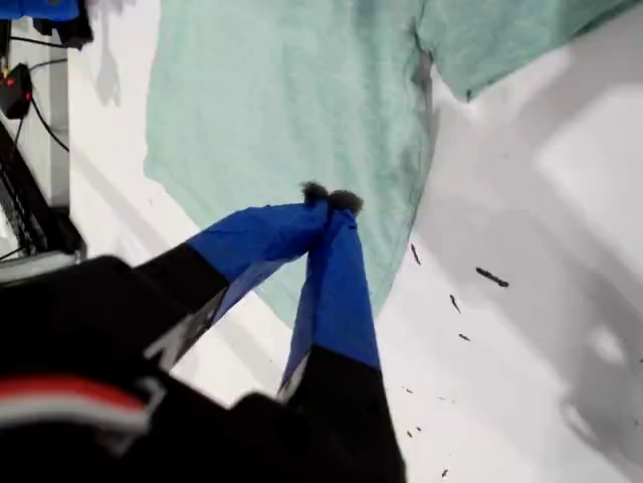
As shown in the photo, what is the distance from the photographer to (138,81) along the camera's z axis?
15.85 inches

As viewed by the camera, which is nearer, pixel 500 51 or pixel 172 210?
pixel 500 51

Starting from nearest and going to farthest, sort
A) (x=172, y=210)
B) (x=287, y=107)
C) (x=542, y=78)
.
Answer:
(x=542, y=78) → (x=287, y=107) → (x=172, y=210)

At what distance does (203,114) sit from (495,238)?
0.223 metres

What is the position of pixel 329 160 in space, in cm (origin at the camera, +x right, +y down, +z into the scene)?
(0.6, -4.6, 27.5)

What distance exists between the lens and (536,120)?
0.196 meters

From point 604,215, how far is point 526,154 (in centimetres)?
3.7

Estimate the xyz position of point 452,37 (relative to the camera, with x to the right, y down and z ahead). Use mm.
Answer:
(56, -86, 208)

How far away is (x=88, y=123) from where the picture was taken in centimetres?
47.3

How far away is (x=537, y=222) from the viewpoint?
20.2cm

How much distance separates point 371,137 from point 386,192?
1.15 inches

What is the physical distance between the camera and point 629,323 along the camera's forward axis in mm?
186

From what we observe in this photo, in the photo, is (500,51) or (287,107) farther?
(287,107)

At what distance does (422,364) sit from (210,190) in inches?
7.67

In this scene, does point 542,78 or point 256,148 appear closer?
point 542,78

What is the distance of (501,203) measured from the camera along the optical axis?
0.210 meters

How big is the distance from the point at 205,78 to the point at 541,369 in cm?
26.8

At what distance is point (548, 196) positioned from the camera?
7.77 inches

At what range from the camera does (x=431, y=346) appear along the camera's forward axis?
0.248 m

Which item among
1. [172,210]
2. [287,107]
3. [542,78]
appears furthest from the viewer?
[172,210]

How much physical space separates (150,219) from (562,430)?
0.342 m

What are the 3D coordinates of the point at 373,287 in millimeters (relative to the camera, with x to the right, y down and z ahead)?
(30, 24, 268)

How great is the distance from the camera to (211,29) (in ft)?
1.049
